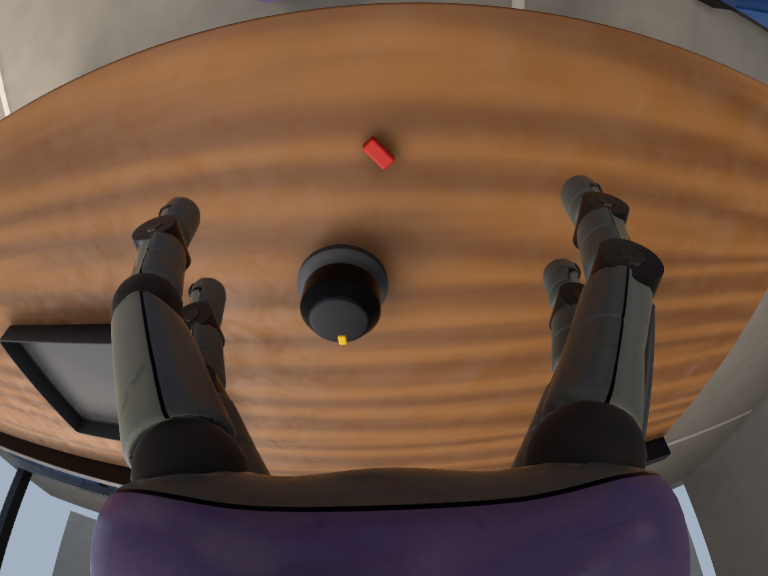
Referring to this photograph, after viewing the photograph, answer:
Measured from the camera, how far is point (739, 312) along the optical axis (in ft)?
1.071

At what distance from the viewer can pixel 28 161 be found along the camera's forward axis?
0.191 metres

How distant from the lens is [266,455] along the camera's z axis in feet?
1.495

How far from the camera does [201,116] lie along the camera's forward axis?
7.67 inches

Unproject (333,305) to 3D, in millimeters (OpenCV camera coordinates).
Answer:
(-32, 11, 236)

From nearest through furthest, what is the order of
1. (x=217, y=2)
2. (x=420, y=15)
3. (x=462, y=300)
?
(x=420, y=15)
(x=462, y=300)
(x=217, y=2)

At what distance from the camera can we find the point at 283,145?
212 mm

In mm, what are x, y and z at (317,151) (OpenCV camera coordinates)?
(-41, -84, 215)

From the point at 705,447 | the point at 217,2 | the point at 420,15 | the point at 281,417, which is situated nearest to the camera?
the point at 420,15

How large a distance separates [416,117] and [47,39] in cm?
150.7

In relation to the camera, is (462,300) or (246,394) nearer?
(462,300)

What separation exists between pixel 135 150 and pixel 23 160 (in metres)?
0.128

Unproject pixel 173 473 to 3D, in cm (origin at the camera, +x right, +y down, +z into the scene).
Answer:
(-2.7, 2.4, 3.9)

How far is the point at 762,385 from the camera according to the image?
7.929ft

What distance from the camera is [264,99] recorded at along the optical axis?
0.193 meters

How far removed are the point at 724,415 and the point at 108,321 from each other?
15.815 ft

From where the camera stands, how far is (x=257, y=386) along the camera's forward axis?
0.356 m

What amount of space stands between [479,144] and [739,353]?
3.302 m

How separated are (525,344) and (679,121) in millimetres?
239

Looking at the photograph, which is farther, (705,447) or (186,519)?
(705,447)

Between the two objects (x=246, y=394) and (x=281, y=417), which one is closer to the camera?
(x=246, y=394)

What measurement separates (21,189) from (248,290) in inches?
9.33

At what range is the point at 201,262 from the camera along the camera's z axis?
0.262 meters
